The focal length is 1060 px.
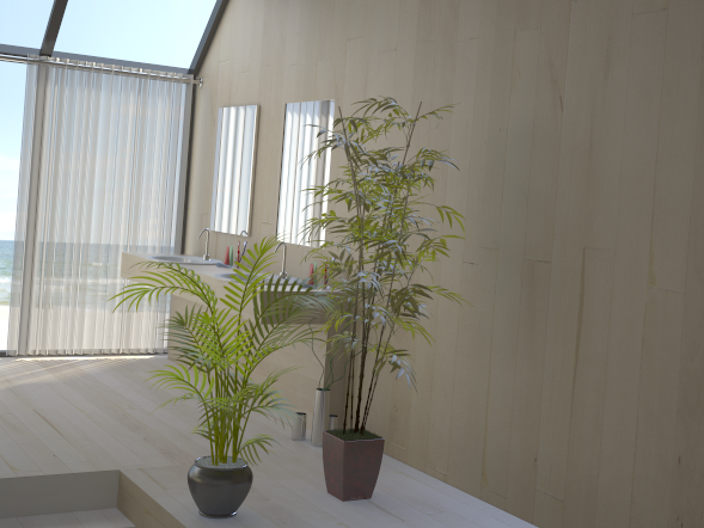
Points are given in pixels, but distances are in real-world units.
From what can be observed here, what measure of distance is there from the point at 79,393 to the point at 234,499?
2.53m

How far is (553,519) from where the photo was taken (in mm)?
4316

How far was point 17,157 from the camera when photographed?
1709cm

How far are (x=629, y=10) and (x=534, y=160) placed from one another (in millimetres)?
774

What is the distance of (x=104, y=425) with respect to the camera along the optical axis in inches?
223

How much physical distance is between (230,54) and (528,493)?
4.16 metres

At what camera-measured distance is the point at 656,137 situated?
152 inches

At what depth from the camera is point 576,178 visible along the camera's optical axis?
13.9 ft

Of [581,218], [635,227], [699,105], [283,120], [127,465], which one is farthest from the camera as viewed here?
[283,120]

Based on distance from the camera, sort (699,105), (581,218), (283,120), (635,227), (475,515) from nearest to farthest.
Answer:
1. (699,105)
2. (635,227)
3. (581,218)
4. (475,515)
5. (283,120)

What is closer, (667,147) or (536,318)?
(667,147)

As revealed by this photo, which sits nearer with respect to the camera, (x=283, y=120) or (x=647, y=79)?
(x=647, y=79)

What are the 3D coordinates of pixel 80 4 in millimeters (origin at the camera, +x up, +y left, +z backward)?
(4221, 4399, -17152)

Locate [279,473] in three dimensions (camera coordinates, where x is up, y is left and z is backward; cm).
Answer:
(-96, 33, -496)

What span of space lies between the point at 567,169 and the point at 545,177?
14 cm

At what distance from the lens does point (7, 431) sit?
541 centimetres

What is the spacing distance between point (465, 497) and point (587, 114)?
1.79 metres

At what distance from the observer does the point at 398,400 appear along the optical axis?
5.36 metres

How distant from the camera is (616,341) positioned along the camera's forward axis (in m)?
4.03

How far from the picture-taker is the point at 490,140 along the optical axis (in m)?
4.75

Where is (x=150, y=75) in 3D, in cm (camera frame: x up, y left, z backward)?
(136, 146, -766)

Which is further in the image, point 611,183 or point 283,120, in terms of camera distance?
point 283,120

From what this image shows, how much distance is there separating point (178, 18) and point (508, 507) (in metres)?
14.4
